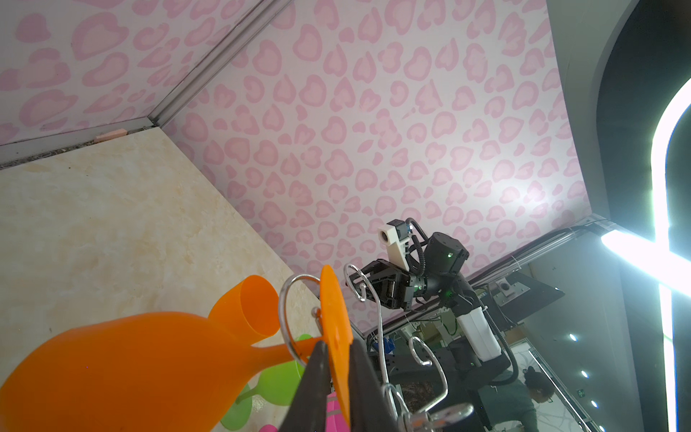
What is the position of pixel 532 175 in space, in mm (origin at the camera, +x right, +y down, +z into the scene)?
(632, -122, 775)

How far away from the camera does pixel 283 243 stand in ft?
2.730

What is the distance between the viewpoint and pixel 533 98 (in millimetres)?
679

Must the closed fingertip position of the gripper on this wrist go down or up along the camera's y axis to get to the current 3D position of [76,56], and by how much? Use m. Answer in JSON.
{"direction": "up", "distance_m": 0.239}

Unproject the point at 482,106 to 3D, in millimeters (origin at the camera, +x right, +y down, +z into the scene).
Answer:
(410, -289, 678)

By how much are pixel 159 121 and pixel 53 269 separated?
44.3cm

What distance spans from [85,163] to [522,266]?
4.006ft

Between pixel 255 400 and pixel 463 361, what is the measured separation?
479mm

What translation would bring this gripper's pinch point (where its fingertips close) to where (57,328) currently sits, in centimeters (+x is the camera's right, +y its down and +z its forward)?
(-32.0, 7.1, 18.4)

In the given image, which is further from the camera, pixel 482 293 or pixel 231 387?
pixel 482 293

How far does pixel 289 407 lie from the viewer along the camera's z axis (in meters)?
0.064

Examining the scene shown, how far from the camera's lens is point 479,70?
0.638m

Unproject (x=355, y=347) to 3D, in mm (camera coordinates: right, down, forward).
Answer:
(7, 44, 87)

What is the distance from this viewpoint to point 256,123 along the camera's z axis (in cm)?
66.0

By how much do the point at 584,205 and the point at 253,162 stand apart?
43.10 inches

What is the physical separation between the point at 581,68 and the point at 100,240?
283.8 cm

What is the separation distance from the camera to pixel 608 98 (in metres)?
1.898

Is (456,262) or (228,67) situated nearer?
(456,262)

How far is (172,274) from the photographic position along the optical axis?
43.2 centimetres

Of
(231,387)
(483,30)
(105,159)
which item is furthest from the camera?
(483,30)

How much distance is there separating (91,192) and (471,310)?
69.5 centimetres

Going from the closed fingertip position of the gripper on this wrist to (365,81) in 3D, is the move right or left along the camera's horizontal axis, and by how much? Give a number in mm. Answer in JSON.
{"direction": "right", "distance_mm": 77}

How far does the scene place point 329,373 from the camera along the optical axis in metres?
0.084

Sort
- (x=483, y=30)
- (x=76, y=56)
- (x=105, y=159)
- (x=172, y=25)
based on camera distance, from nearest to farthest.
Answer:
1. (x=76, y=56)
2. (x=172, y=25)
3. (x=105, y=159)
4. (x=483, y=30)

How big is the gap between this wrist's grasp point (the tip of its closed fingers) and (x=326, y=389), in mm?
16

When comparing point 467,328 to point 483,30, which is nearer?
point 467,328

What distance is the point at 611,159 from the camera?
7.011 ft
